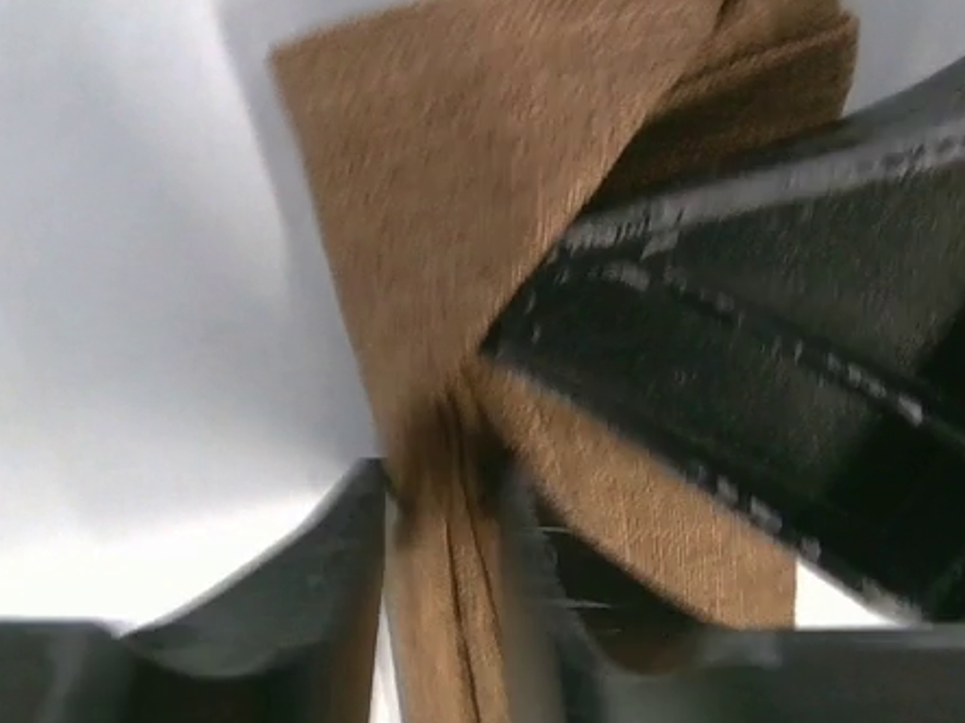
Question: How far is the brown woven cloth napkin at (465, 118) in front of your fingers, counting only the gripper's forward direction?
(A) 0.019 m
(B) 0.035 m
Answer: A

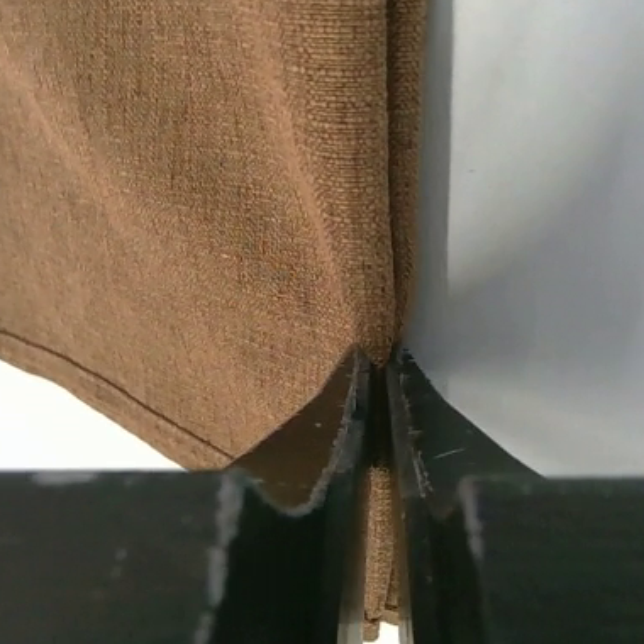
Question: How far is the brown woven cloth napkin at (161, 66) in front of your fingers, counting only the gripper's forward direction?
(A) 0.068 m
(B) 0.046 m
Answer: A

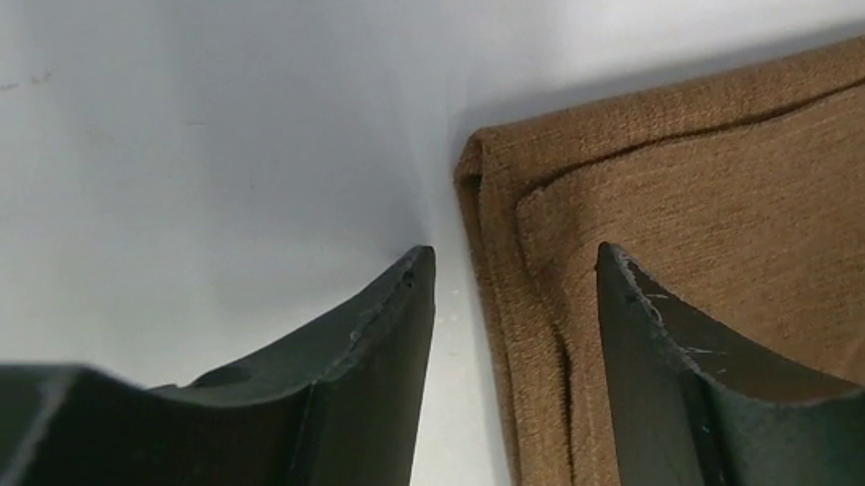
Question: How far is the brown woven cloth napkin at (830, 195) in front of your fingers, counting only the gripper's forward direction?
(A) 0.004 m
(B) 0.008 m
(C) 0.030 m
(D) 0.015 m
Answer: C

